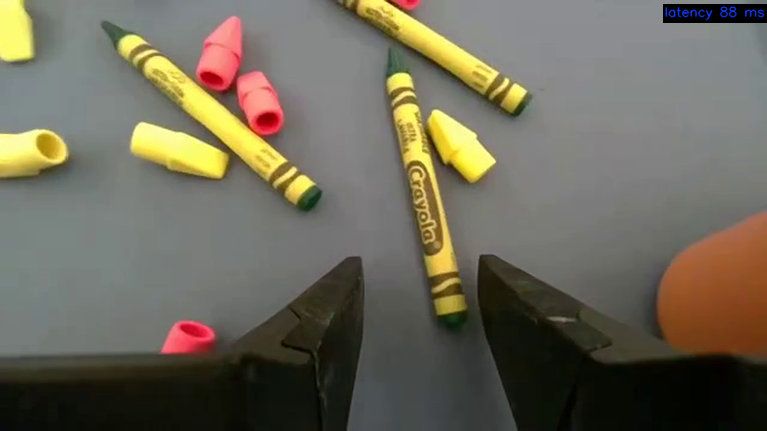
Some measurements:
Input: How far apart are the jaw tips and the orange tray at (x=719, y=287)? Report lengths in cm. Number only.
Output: 7
